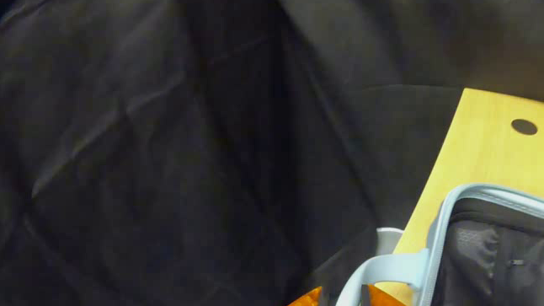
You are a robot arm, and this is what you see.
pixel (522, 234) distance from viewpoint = 165 mm
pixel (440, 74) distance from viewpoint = 485 mm
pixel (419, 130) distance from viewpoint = 606 mm
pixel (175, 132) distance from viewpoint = 420 mm
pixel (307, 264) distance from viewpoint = 741 mm
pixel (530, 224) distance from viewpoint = 158 mm
